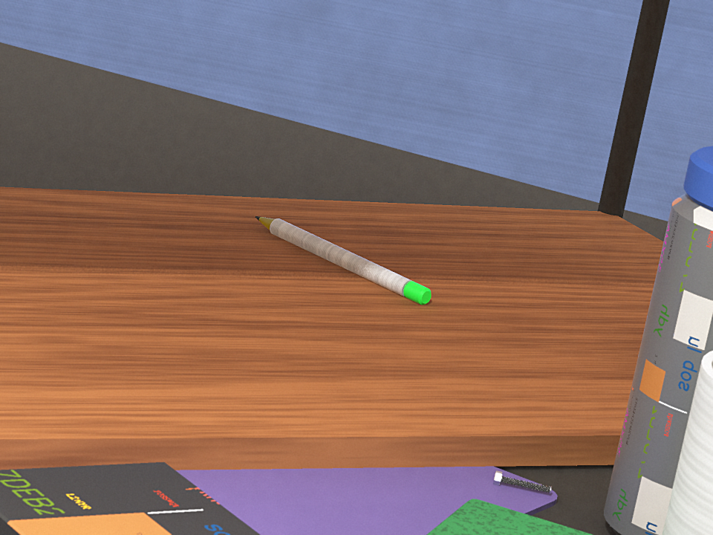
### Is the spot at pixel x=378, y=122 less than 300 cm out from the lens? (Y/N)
N

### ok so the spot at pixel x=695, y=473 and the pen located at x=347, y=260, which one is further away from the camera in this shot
The pen located at x=347, y=260

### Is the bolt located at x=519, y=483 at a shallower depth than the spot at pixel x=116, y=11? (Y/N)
Y

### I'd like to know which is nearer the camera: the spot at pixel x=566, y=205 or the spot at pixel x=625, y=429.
The spot at pixel x=625, y=429

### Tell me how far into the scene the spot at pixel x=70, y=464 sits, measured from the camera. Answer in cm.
103 cm

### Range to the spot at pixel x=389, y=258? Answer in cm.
133 cm

